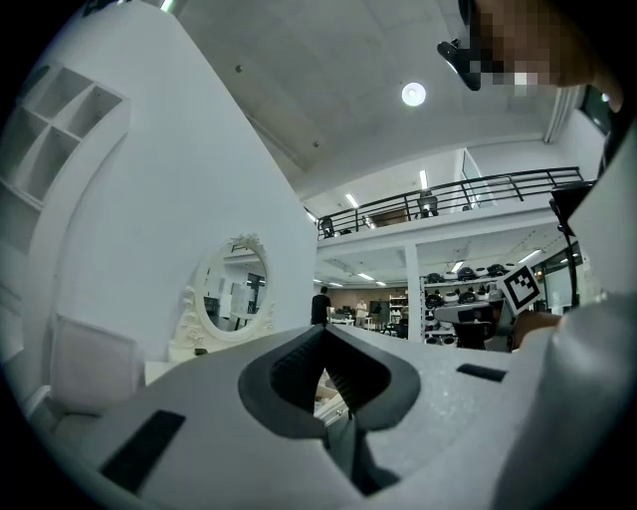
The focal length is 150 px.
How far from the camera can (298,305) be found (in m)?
1.342

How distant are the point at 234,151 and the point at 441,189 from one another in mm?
4093

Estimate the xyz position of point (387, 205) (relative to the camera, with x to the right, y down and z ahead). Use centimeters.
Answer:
(167.1, -115.5, 346.4)

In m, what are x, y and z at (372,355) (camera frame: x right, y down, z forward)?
(0.026, 0.052, 0.065)

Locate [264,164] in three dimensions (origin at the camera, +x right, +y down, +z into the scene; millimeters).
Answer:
(-504, -784, 1190)

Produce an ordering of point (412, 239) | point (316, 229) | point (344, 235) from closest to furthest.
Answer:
point (316, 229) < point (412, 239) < point (344, 235)

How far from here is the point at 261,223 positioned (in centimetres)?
109.5

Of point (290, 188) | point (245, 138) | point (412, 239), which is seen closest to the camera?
point (245, 138)

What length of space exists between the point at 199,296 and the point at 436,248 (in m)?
3.949

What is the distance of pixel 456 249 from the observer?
2950mm

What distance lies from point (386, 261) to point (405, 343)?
4.558 metres

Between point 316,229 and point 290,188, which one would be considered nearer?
point 290,188

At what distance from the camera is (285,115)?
11.063ft

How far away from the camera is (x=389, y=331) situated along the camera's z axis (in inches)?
113.37

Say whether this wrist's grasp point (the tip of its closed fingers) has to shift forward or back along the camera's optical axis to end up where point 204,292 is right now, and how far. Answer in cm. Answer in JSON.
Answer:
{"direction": "forward", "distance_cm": 60.4}

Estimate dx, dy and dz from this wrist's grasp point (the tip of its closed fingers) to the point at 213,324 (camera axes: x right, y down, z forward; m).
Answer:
(-0.622, 0.362, 0.596)

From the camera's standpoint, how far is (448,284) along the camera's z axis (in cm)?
220.7

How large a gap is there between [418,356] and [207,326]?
973 millimetres

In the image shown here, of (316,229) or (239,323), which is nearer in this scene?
(239,323)

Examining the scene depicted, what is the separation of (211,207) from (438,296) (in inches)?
136.09

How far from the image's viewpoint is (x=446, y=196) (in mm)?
2811

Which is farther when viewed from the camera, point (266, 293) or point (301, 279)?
point (301, 279)

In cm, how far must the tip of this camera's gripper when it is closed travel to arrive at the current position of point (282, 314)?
118.9

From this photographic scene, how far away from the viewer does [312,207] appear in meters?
6.072

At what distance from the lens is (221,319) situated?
0.777m

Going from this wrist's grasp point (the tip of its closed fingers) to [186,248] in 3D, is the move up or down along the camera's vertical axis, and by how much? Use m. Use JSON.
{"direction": "up", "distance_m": 0.072}

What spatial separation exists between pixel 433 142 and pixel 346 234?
3523mm
